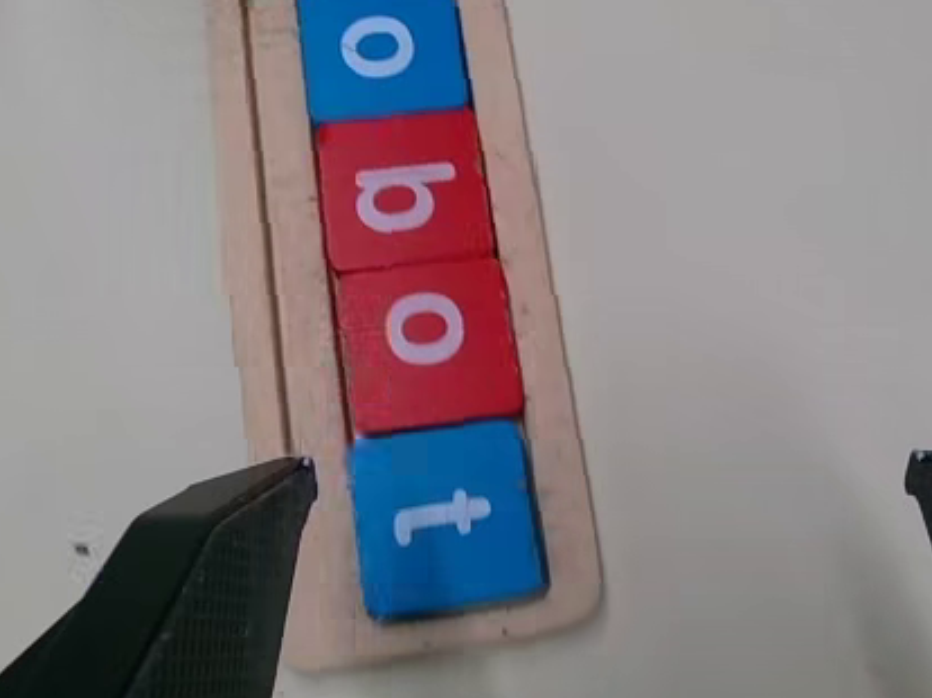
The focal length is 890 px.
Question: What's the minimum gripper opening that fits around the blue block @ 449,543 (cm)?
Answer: About 2.8cm.

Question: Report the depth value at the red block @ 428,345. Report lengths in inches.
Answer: About 5.8in.

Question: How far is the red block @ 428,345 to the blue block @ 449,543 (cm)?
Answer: About 3.3cm.

